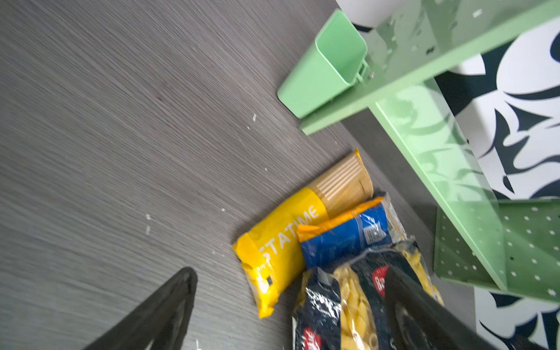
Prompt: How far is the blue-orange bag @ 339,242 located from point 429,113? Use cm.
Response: 22.7

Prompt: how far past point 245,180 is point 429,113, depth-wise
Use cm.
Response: 5.3

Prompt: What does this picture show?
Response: It shows a gripper above a group of packaged goods on a grey wood-grain surface, beside a light green rack.

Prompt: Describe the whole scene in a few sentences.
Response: Several packaged items, including a yellow packet and packs with clear windows, lie together on a grey wood-grain surface. Next to them is a light green rack with a small green container attached, and a black-and-white patterned material is visible on the right. Dark gripper fingers reach in from the bottom edge.

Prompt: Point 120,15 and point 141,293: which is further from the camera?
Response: point 120,15

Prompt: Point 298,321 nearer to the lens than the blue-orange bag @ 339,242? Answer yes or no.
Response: yes

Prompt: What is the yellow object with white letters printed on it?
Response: It is a packet with a see-through section at one end.

